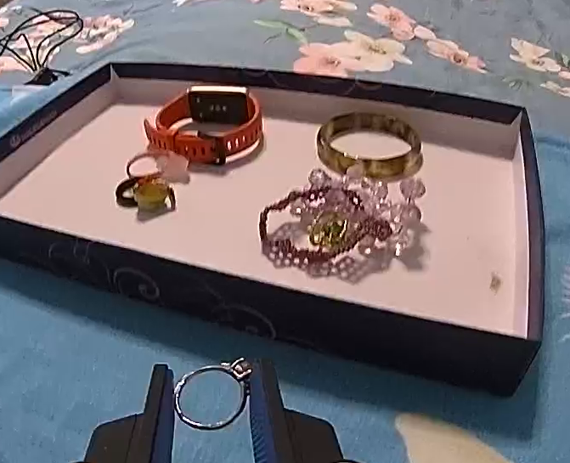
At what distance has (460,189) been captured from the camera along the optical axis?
276mm

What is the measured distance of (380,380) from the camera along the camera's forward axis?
18.6cm

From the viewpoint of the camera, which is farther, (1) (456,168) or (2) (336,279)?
(1) (456,168)

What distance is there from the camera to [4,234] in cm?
22.7

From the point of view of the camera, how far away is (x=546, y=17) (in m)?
0.888

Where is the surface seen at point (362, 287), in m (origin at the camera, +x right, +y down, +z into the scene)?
(0.033, 0.024, 0.222)

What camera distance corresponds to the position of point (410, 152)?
28.8 cm

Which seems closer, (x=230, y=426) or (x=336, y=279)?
(x=230, y=426)

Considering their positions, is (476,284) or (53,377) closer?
(53,377)

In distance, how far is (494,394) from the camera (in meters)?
0.176

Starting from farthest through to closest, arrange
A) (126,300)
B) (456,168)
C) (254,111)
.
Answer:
(254,111) > (456,168) > (126,300)

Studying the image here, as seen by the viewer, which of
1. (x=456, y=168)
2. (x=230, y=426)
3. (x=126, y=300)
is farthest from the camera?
(x=456, y=168)

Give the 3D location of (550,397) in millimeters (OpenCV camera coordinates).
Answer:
(103, 61, 174)

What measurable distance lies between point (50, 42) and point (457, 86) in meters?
0.746

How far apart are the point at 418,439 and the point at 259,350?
7.0 centimetres

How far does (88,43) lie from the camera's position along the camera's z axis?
2.815 feet

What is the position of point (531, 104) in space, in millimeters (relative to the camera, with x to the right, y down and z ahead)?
(282, -143, 533)

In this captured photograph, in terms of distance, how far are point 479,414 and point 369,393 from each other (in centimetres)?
4.2

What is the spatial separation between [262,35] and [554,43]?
1.775ft

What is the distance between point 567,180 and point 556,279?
8.6 centimetres

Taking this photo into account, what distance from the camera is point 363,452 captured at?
6.41 inches

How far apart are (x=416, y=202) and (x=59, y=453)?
0.205 meters

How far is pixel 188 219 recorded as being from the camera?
262 millimetres
